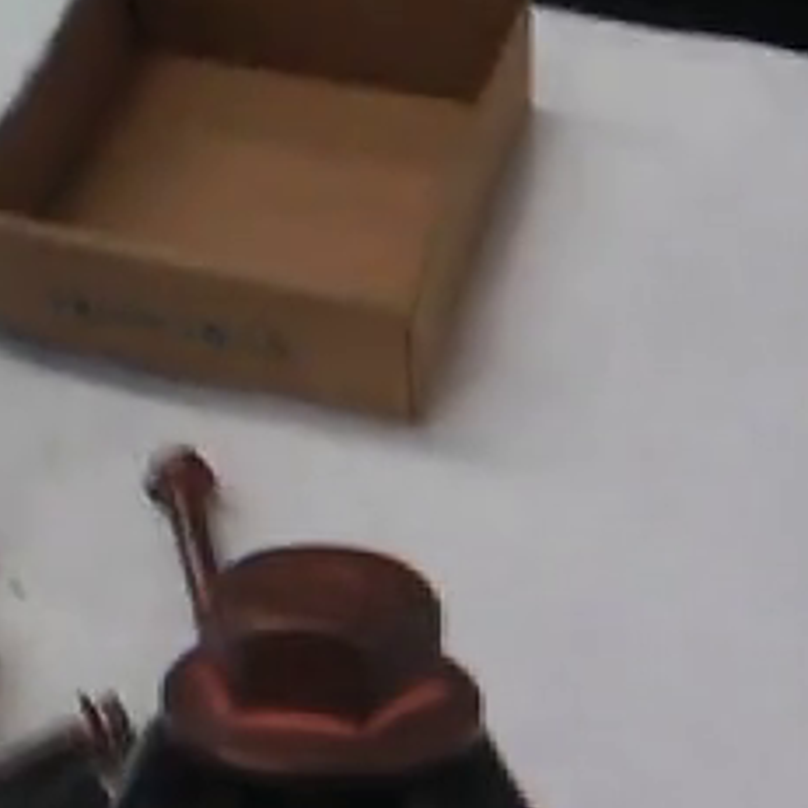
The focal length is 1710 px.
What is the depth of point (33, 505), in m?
0.496
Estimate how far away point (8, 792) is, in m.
0.429
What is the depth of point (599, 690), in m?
0.442
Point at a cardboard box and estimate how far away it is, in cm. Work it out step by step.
Pixel: (239, 176)
Edge pixels: (4, 119), (489, 205)
Apparent size = √((489 - 4)² + (205 - 119)²) = 493 px
True size ≈ 15.5 cm
Depth = focal length × true size / apparent size = 1710 × 15.5 / 493 = 53.8 cm
